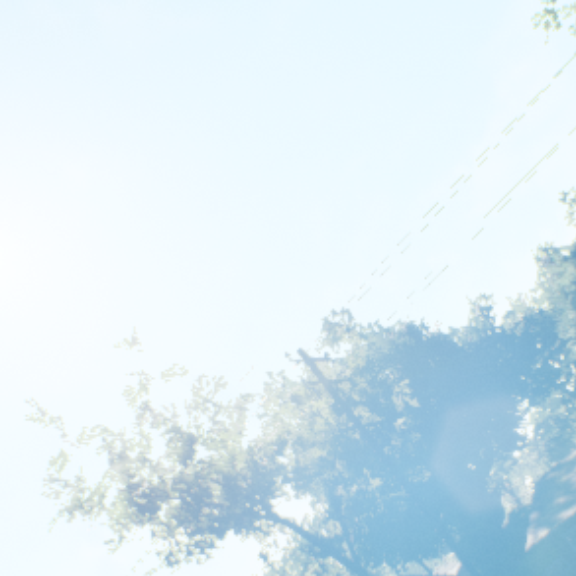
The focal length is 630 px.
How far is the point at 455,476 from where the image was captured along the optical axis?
48.3 metres

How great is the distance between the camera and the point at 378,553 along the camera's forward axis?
179 ft

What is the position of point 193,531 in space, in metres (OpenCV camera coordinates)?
(-3.68, 9.72, 24.23)

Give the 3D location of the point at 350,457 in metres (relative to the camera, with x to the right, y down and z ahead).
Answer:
(5.51, 14.66, 52.13)

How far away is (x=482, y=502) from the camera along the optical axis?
48.2m

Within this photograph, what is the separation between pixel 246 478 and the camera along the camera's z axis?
26319 mm

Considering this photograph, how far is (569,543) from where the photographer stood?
81.5ft

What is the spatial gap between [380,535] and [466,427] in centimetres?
1464

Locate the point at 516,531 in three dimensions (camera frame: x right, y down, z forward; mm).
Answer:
(19775, 21051, 49496)

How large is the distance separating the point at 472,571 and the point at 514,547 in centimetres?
4089

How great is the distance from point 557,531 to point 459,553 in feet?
43.9

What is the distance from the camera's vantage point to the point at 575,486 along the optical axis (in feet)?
84.6

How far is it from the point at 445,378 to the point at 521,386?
33.5ft

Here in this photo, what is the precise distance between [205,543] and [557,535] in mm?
16074

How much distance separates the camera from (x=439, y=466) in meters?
49.0

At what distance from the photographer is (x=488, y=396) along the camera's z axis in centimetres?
5838

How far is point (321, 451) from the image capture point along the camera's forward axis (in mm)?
30251
